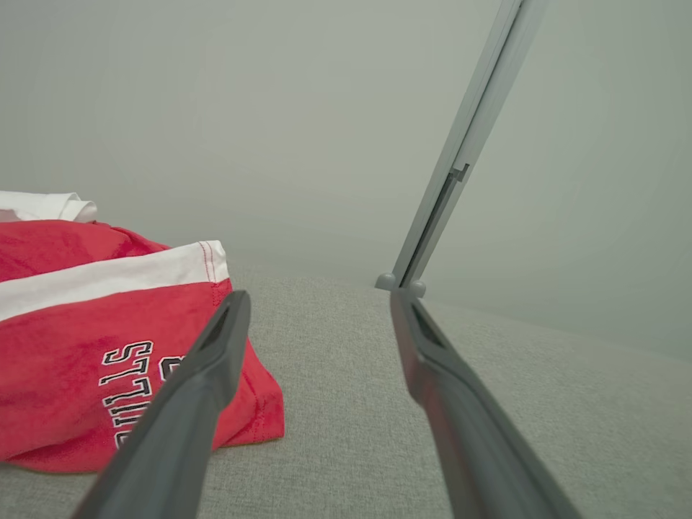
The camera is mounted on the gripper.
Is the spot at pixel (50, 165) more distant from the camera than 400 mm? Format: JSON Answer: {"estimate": true}
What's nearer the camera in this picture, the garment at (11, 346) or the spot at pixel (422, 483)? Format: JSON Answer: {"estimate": "garment at (11, 346)"}
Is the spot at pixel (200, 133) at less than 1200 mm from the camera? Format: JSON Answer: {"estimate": true}
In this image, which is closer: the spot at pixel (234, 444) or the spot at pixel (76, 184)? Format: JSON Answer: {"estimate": "spot at pixel (234, 444)"}
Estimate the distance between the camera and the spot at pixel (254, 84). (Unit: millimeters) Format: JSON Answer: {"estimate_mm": 599}
